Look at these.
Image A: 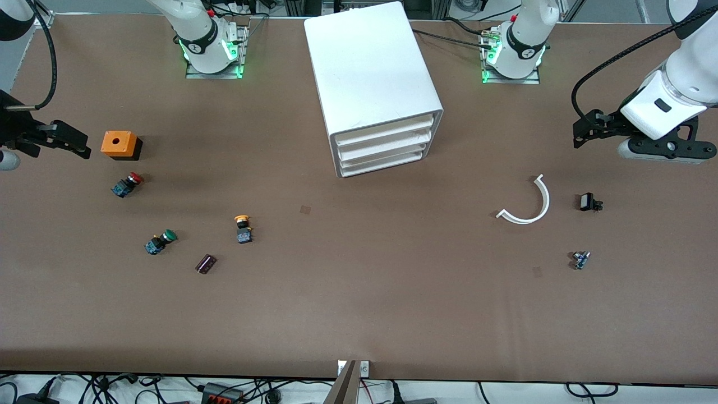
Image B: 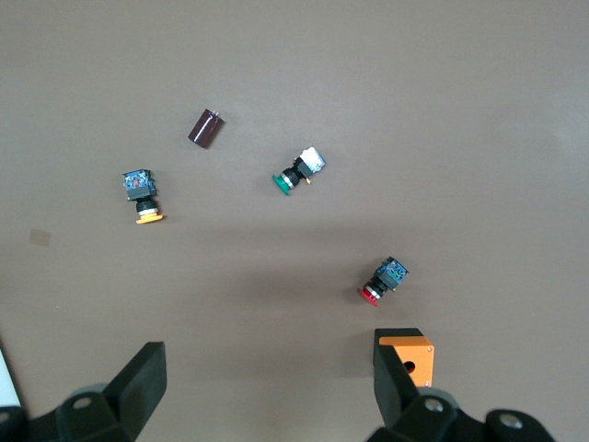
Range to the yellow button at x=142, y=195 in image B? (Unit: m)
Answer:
0.53 m
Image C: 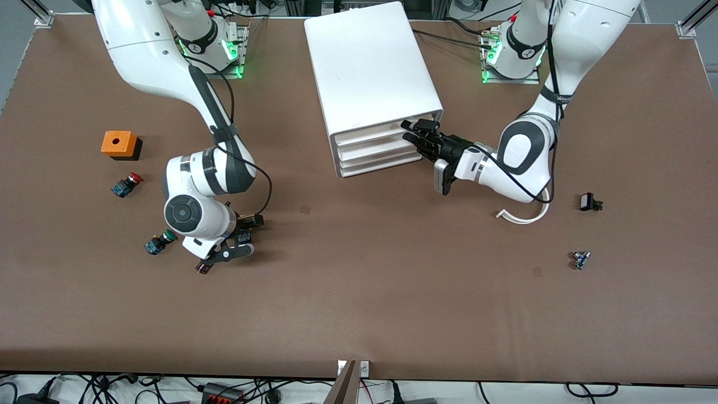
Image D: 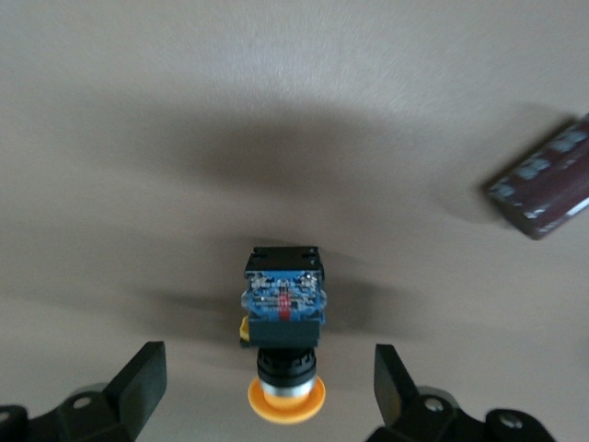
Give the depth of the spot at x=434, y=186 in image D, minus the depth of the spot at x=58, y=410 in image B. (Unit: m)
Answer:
0.06 m
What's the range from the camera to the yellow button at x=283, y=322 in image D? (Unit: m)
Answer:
0.16 m
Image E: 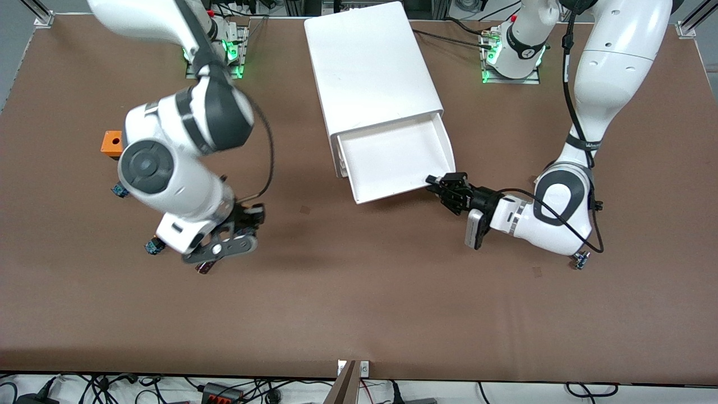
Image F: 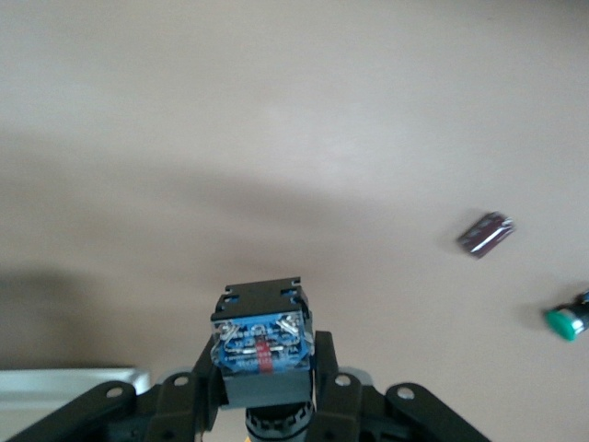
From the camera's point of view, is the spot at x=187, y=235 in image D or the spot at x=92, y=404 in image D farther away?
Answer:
the spot at x=187, y=235 in image D
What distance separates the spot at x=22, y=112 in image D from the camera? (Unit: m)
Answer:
0.16 m
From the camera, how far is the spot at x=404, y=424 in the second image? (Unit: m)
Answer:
0.10 m
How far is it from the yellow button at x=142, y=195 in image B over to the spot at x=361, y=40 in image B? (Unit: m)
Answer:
0.40 m
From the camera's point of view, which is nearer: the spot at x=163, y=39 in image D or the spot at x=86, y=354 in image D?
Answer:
the spot at x=163, y=39 in image D
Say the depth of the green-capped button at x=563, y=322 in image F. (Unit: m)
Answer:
0.40 m
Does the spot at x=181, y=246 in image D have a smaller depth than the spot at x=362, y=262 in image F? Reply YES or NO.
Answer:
YES
